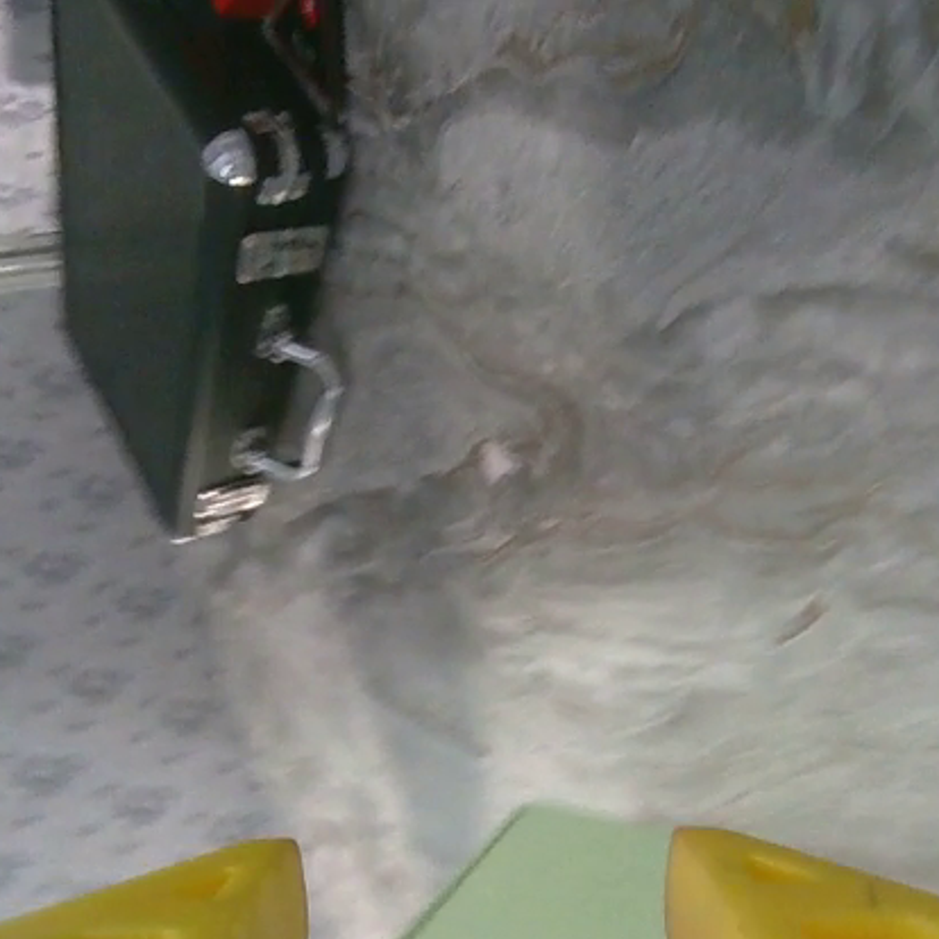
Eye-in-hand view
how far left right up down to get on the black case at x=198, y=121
11.4 cm left and 7.4 cm up.
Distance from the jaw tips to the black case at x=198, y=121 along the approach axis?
About 33.0 cm along the axis.
